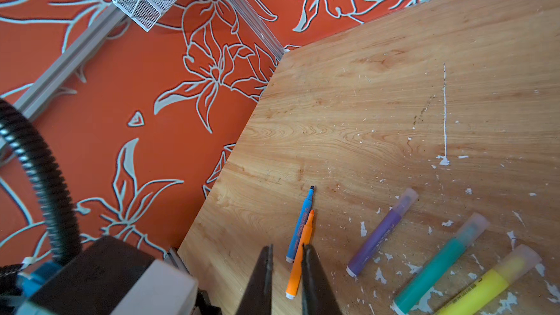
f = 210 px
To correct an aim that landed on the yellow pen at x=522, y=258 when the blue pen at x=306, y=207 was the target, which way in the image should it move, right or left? Left.
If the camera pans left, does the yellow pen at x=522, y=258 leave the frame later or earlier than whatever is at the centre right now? Earlier.
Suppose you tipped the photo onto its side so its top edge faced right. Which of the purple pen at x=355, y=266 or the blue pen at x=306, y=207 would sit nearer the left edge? The purple pen.
